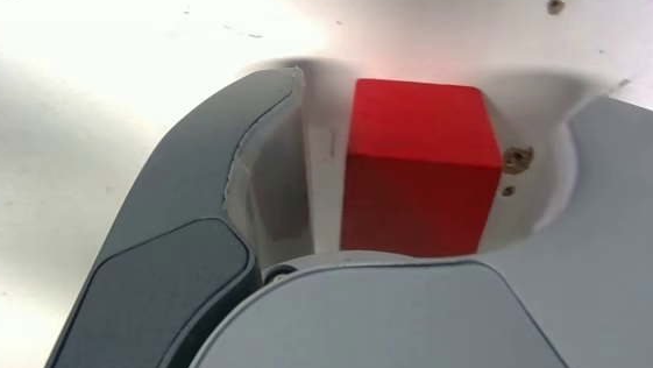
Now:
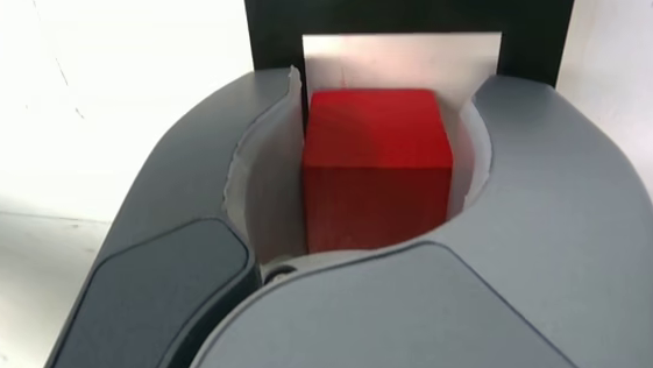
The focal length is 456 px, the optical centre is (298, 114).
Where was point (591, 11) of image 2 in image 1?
out of view
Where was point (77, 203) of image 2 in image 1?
out of view
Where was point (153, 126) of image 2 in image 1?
out of view
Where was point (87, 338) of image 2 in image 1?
on the gripper
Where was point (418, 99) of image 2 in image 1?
moved
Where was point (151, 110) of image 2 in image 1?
out of view
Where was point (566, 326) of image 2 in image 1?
on the gripper
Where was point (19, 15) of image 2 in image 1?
out of view
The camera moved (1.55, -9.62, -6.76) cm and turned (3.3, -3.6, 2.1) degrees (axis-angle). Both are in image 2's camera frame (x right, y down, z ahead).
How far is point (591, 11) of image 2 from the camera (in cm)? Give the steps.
In image 1: out of view, so can't triangulate
Estimated depth: about 12.7 cm
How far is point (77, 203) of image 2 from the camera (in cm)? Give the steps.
In image 1: out of view, so can't triangulate
Estimated depth: about 21.1 cm
